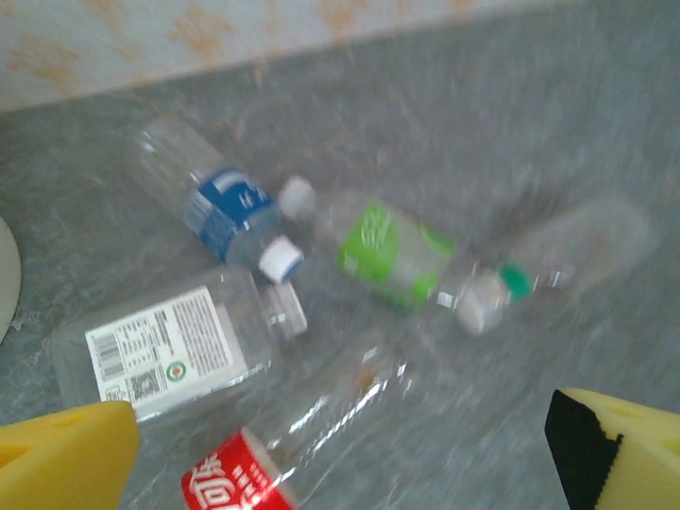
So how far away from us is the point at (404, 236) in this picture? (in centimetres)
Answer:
About 30.6 centimetres.
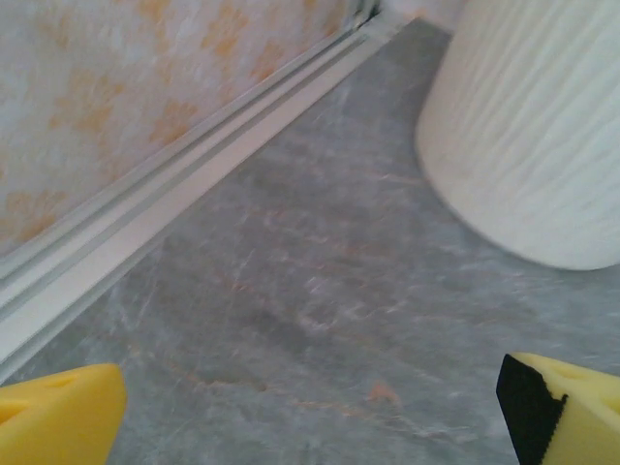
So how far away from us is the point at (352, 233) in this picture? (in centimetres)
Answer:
About 28.5 centimetres.
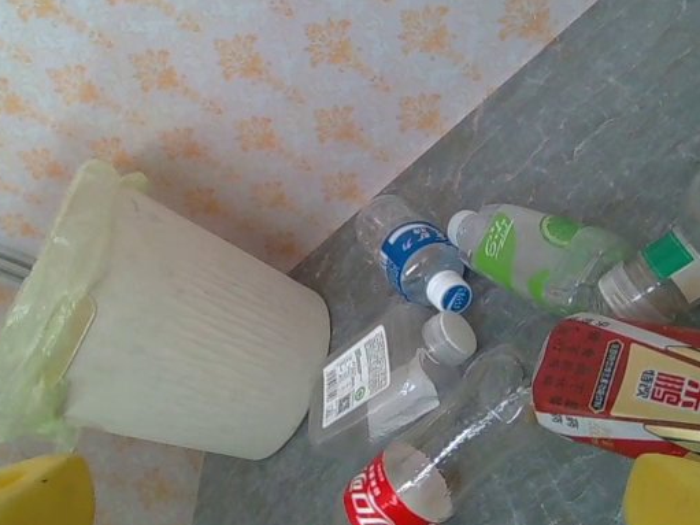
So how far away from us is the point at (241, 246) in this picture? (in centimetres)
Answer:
About 77.6 centimetres.
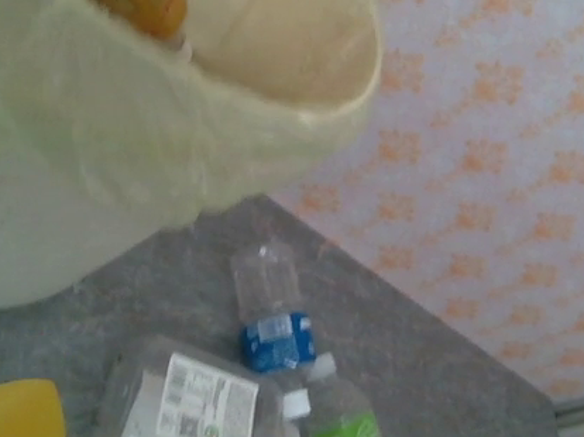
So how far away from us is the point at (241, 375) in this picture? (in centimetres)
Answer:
About 46.4 centimetres.
